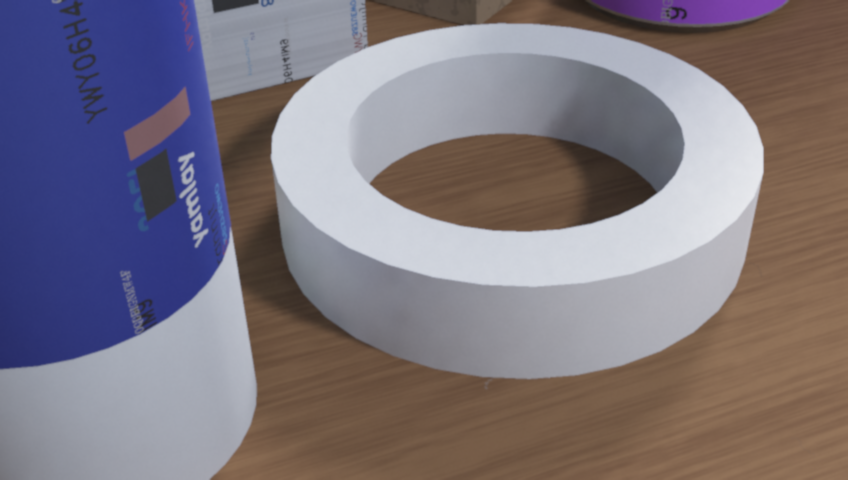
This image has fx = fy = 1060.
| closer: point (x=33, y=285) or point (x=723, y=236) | point (x=33, y=285) |
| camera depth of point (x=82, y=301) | 16 cm |
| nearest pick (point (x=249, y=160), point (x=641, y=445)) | point (x=641, y=445) |
